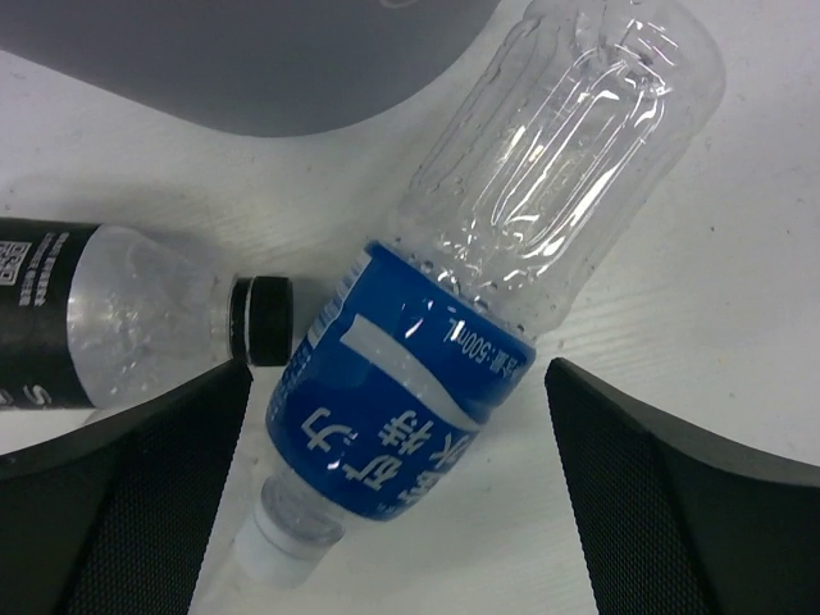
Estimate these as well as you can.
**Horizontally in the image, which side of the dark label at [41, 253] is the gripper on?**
right

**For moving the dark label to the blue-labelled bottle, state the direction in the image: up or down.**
up

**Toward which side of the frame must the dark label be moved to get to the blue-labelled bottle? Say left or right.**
right

